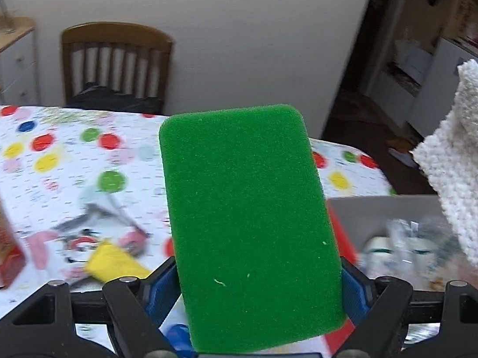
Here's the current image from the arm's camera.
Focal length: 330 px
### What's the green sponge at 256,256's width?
To fit around the green sponge at 256,256, the fingers should spread 6.1 centimetres.

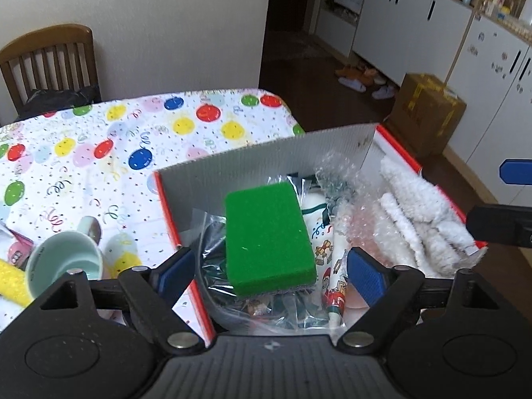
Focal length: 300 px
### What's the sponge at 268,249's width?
To fit around the sponge at 268,249, the fingers should spread 6.8 centimetres.

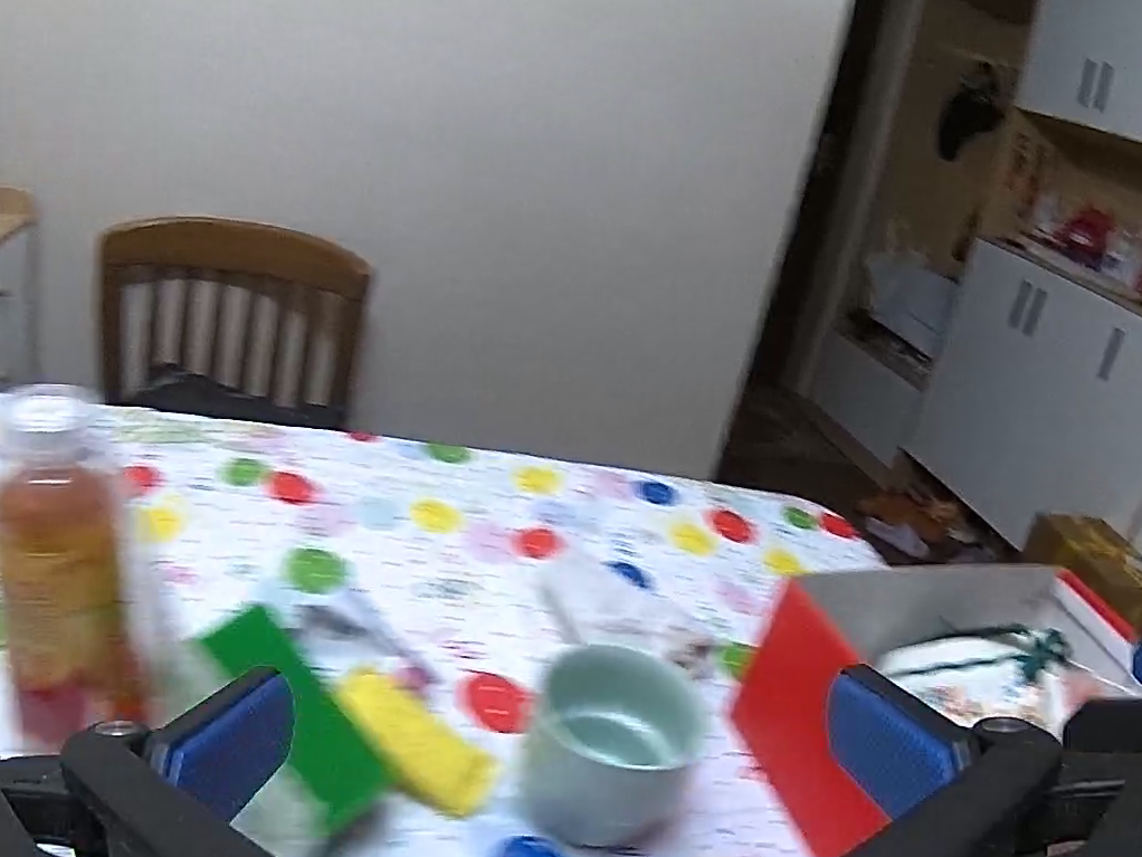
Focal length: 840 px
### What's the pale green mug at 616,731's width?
To fit around the pale green mug at 616,731, the fingers should spread 7.6 centimetres.

